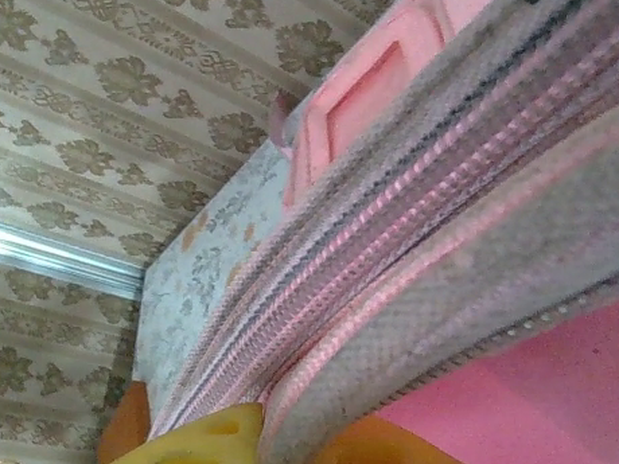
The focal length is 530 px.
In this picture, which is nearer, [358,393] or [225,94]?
[358,393]

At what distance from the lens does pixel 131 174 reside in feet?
2.201

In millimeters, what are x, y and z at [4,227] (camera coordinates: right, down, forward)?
(-447, -6, 733)

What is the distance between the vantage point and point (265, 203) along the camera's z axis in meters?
0.547

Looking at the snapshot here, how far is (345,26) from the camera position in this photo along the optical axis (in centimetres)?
51.7

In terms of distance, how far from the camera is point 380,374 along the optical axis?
6.2 centimetres

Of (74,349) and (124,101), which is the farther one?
(74,349)

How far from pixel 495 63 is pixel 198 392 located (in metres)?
0.067

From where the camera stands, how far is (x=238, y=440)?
7.6 cm

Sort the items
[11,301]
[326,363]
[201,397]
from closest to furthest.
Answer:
1. [326,363]
2. [201,397]
3. [11,301]

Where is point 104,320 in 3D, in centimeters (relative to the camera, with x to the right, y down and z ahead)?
(-32.2, 13.9, 80.0)

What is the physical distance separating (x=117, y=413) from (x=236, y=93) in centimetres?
43.1

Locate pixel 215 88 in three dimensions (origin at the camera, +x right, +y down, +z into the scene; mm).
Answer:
(-103, -158, 568)

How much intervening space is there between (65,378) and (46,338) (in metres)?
0.065

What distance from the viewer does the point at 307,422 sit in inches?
2.58

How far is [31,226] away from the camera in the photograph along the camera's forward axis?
2.449ft

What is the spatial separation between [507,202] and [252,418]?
0.052m

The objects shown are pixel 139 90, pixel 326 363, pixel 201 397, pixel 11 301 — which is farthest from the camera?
pixel 11 301

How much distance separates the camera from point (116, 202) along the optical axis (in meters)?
0.715

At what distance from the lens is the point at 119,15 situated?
0.491 m

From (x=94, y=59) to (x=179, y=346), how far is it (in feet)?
1.091

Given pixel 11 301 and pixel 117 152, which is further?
pixel 11 301

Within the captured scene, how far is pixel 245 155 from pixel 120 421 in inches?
14.53
